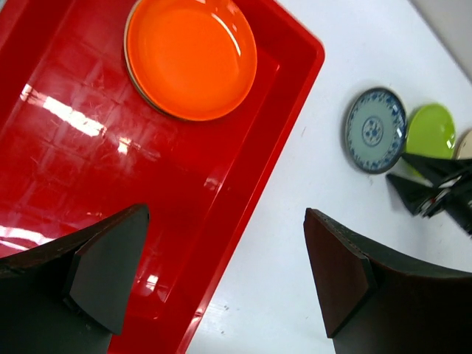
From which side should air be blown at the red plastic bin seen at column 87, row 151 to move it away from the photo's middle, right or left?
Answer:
right
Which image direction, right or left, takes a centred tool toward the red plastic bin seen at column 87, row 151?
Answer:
left
